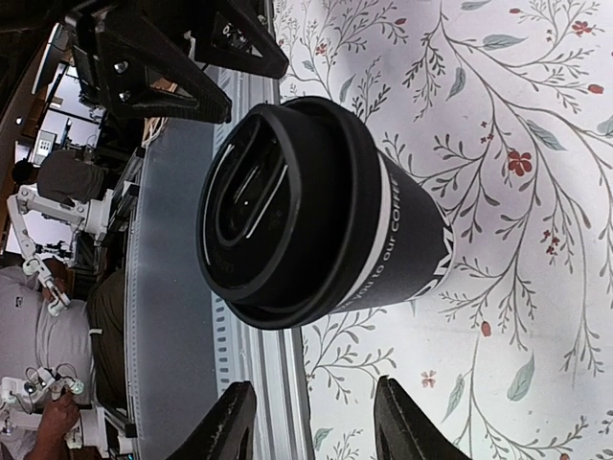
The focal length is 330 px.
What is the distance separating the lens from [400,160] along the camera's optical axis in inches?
8.33

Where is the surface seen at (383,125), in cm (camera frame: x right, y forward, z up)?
(5.5, 22.7, 7.5)

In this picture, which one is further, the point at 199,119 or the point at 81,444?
the point at 81,444

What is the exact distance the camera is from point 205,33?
0.581ft

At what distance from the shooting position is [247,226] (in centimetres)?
10.9

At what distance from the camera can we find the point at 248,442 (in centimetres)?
8.5

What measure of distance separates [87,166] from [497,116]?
3018 millimetres

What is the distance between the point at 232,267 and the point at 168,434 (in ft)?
1.485

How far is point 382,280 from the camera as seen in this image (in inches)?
4.41

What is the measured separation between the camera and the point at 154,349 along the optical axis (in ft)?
1.537

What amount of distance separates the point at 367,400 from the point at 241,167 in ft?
0.548

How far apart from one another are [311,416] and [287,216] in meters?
0.192

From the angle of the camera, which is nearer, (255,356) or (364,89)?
(364,89)

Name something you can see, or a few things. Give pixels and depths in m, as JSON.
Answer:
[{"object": "coffee", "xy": [316, 211], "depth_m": 0.088}]

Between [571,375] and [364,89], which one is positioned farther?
[364,89]

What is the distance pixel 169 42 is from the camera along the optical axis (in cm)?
12.8

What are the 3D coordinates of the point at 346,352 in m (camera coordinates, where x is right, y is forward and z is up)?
(0.026, 0.212, -0.085)

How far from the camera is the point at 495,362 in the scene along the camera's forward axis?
142 millimetres
